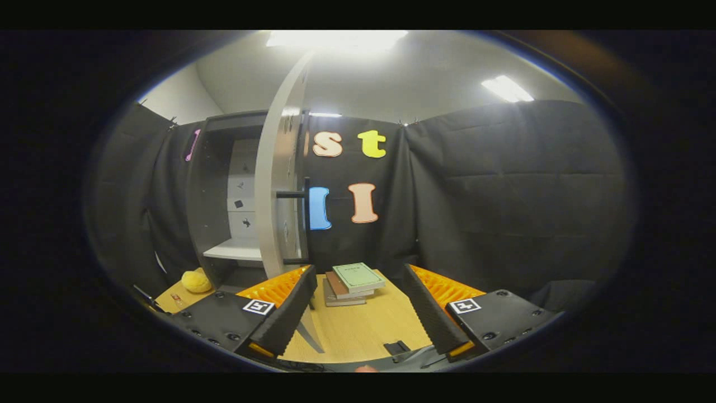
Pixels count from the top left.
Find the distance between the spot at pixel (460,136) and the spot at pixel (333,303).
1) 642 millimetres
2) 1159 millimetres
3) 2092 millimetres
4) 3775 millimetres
2
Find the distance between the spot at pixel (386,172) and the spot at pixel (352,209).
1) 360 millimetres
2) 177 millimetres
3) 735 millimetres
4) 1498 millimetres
1
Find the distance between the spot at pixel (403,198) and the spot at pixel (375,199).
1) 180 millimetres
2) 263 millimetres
1
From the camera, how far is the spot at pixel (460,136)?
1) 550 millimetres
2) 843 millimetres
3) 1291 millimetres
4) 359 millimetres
2
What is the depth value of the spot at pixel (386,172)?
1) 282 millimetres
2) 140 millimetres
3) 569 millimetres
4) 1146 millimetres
4
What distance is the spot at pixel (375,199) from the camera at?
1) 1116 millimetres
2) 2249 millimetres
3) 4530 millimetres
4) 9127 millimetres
1
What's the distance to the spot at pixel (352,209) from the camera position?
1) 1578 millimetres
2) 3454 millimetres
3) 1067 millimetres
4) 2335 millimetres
3
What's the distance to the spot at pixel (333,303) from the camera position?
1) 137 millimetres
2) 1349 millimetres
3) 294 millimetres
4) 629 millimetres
4
